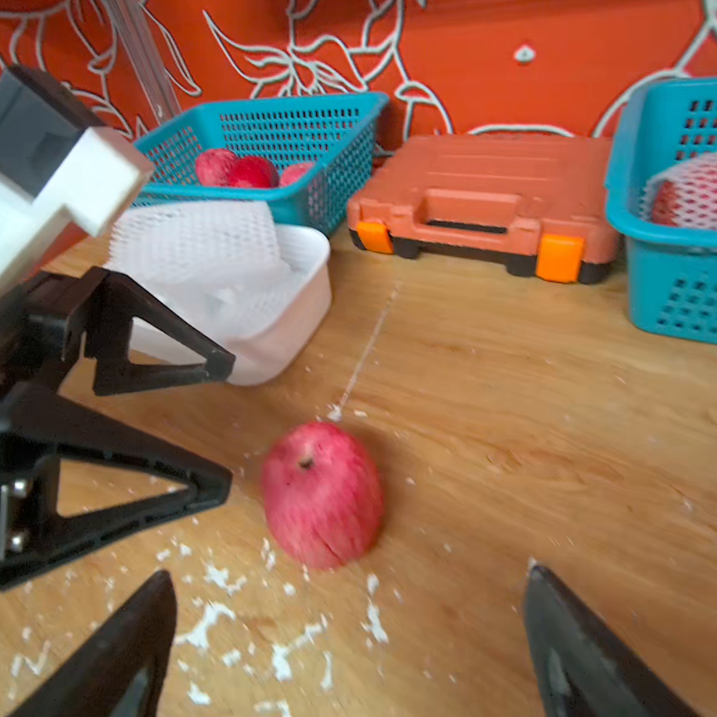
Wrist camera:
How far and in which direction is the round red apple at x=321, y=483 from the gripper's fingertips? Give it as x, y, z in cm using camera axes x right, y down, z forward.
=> (-1.8, 1.8, 13.8)
